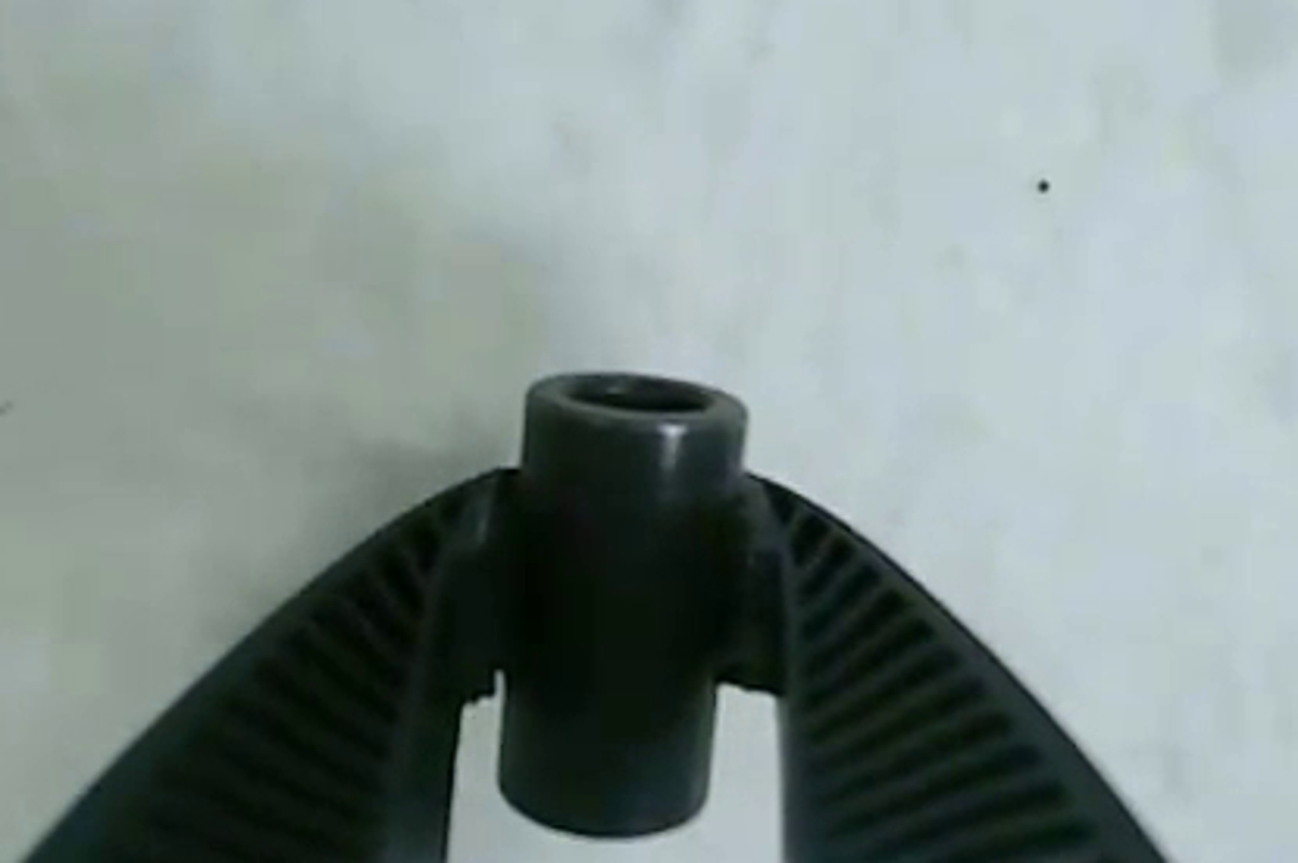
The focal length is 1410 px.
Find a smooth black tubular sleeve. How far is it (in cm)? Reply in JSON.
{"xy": [623, 673], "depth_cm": 12.0}
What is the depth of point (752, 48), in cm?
14.2
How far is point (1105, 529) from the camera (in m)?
0.153
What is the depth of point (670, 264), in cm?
14.4
